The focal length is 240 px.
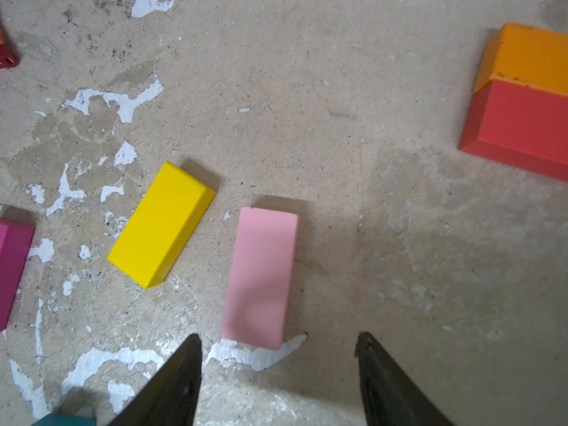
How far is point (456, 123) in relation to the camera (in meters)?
0.128

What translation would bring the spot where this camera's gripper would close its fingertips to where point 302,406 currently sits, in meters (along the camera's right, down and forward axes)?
(0.013, 0.041, 0.026)

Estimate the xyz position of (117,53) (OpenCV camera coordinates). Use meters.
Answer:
(-0.110, -0.099, 0.154)

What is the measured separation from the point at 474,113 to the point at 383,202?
60mm

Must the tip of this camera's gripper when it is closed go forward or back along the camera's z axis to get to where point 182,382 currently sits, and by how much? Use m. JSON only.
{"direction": "back", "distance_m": 0.018}

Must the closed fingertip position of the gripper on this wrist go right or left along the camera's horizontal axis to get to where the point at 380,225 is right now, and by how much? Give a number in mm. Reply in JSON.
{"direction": "right", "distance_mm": 54}

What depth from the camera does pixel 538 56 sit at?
0.374 ft

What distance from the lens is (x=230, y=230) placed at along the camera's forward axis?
5.28 inches

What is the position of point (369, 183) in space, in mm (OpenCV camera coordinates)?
(45, -15, 129)

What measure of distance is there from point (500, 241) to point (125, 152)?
211 millimetres

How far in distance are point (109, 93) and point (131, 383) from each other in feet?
0.539

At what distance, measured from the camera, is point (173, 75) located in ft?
0.486

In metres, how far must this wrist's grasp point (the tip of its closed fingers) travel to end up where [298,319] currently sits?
0.033

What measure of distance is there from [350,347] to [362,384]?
1.30 inches

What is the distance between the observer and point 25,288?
0.142m

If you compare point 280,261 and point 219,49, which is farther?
point 219,49

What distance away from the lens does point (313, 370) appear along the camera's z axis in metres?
0.122

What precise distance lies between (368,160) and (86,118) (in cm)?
17.7

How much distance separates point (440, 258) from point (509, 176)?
52 mm

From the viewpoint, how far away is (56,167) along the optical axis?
0.149 metres

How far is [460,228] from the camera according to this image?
123mm

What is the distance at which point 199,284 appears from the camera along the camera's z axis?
0.133 meters

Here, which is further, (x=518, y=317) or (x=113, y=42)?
(x=113, y=42)

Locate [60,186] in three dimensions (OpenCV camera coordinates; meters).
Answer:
(-0.141, -0.016, 0.148)

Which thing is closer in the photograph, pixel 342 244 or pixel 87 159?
pixel 342 244
